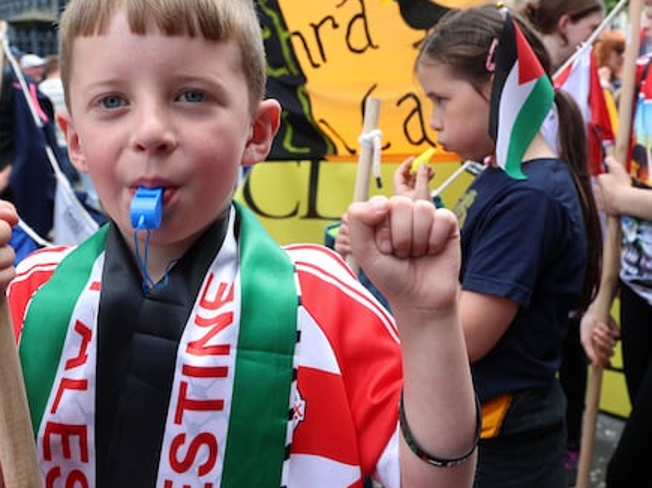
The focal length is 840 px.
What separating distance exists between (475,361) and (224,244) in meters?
0.89

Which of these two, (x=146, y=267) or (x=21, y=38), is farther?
(x=21, y=38)

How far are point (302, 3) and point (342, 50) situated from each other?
30 cm

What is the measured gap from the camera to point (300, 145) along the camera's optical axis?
4.07 metres

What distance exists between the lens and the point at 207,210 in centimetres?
111

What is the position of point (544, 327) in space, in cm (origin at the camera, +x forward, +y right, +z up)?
(195, 50, -19)

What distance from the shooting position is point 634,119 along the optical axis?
2717 mm

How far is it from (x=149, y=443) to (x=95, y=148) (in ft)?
1.34

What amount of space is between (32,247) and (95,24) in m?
3.13

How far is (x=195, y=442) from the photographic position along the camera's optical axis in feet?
3.77

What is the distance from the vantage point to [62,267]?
123 cm

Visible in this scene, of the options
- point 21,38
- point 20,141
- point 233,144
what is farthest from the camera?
point 21,38

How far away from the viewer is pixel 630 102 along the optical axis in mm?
2668

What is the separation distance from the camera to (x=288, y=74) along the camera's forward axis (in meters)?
3.98

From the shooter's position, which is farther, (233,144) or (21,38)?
(21,38)

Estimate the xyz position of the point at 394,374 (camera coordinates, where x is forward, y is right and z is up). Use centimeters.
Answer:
(122, 10, -19)

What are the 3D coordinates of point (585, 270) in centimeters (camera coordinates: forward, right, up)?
(203, 62, -6)

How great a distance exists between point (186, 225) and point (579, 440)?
317 centimetres

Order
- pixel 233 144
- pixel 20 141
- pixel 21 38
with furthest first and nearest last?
pixel 21 38 > pixel 20 141 > pixel 233 144

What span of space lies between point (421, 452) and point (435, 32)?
1.17 m

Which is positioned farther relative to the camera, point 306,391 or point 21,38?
point 21,38

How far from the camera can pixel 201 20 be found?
42.3 inches

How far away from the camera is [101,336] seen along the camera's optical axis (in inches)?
45.8
